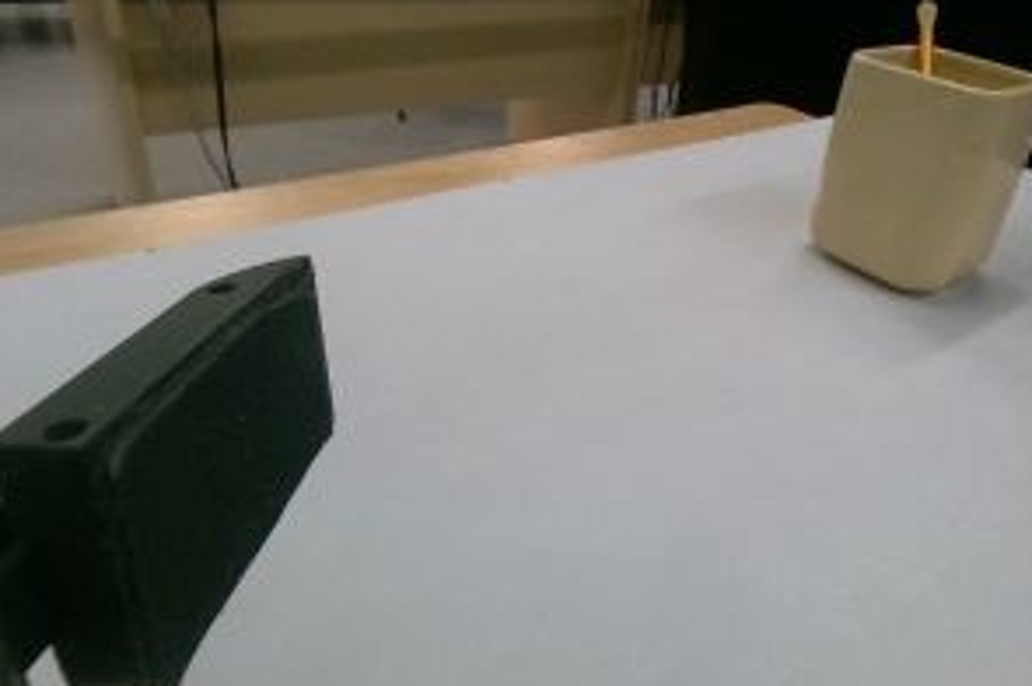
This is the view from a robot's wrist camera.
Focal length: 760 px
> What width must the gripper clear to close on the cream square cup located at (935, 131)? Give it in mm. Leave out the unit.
95
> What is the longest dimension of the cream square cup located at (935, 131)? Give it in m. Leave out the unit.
0.136
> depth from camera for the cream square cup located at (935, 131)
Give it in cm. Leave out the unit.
35.9
